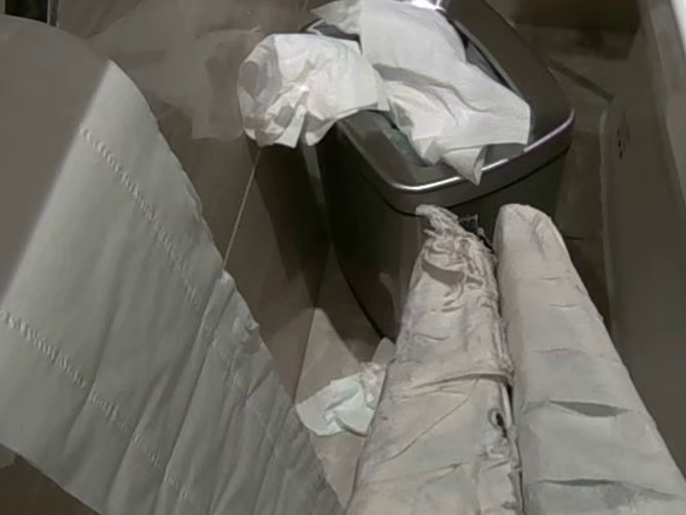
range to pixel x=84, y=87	21.1 centimeters.
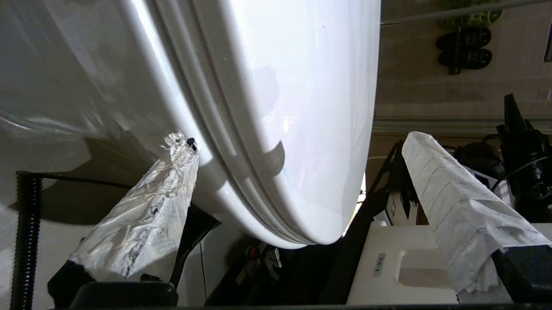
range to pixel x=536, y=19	125.2 centimeters.
